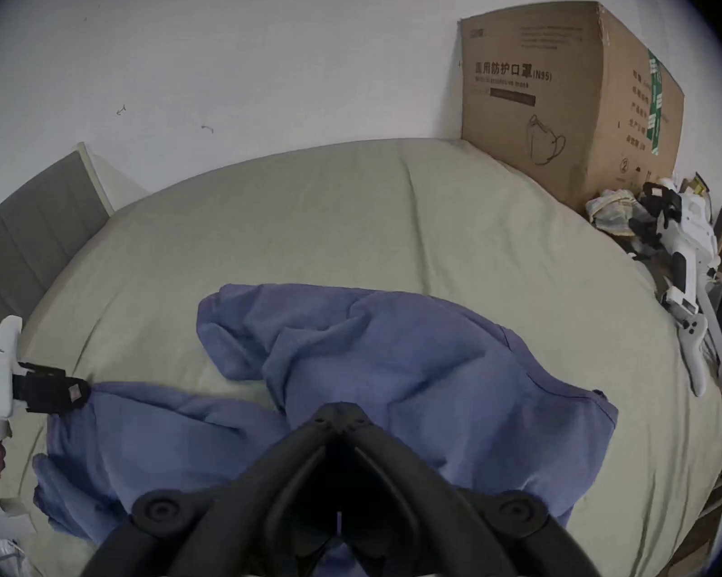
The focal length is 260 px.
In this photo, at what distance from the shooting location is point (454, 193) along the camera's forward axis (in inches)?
17.53

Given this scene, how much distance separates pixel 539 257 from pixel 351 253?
26.1 cm

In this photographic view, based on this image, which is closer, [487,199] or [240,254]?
[240,254]

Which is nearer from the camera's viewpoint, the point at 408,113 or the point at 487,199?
the point at 487,199

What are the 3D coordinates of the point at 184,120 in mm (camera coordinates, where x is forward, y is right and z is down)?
(637, -604, -609)

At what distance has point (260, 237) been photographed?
0.372 metres

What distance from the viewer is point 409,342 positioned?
7.26 inches

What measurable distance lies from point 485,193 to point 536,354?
1.166 feet

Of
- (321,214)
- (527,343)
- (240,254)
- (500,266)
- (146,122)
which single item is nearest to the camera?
(527,343)

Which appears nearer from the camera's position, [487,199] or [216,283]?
[216,283]

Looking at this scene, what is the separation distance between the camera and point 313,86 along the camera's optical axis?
2.196ft

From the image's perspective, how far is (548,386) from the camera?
0.534 ft

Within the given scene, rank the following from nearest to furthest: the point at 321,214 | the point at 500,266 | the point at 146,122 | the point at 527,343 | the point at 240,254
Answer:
the point at 527,343, the point at 500,266, the point at 240,254, the point at 321,214, the point at 146,122

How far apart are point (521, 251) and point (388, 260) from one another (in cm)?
19.1

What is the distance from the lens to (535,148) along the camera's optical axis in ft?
1.628

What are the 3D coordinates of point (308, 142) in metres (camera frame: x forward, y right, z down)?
(0.802, -0.177, -0.516)

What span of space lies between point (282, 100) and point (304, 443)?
94.5cm

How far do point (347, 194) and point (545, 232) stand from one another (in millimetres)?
354

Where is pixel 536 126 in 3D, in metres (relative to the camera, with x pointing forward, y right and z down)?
(0.465, 0.444, -0.403)

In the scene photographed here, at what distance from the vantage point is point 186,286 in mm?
301

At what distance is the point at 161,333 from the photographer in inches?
9.56

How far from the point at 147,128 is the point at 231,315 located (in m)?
0.987

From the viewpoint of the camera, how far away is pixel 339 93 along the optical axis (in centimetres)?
70.2
